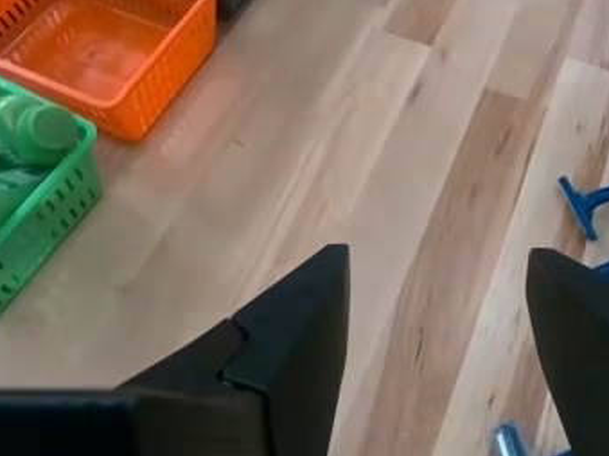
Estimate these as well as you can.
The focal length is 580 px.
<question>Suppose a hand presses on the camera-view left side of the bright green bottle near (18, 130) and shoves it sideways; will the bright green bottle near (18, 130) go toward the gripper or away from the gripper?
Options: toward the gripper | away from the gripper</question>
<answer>toward the gripper</answer>
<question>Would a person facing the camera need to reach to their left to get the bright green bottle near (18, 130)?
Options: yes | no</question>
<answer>no</answer>
